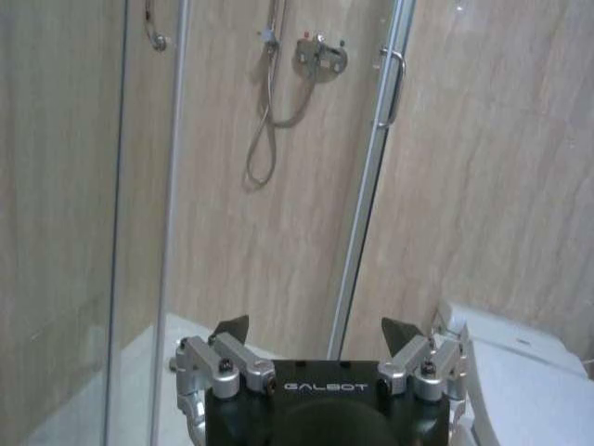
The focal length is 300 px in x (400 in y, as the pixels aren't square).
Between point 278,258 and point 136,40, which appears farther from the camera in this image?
point 278,258

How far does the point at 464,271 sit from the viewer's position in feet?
4.16

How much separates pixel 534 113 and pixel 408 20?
2.280 feet

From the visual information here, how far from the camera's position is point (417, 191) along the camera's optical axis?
1.25 meters

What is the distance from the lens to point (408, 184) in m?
1.25

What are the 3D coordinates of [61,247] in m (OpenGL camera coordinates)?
(-0.489, -0.035, -0.618)

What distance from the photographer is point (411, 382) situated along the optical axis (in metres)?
0.14

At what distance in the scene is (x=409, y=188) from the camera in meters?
1.25

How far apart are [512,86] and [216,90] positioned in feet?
3.83

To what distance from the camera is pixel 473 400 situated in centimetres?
88.9

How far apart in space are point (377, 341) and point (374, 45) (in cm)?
92.9

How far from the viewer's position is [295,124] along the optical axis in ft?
4.13

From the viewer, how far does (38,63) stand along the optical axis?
55.9 cm

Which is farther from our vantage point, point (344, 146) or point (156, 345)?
point (344, 146)

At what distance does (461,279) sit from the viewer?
4.181 ft

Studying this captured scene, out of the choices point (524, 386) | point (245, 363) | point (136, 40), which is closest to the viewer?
point (245, 363)

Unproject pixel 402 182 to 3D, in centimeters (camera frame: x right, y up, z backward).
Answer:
(42.0, 13.1, -124.8)

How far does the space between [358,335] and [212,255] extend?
2.373ft

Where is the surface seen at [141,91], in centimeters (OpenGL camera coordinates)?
(-27.9, 17.5, -53.1)

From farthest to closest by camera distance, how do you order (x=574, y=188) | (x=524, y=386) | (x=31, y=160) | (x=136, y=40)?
(x=574, y=188), (x=524, y=386), (x=31, y=160), (x=136, y=40)

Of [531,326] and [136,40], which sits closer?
[136,40]

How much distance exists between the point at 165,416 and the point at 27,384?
0.51 meters

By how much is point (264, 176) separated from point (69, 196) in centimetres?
77.1
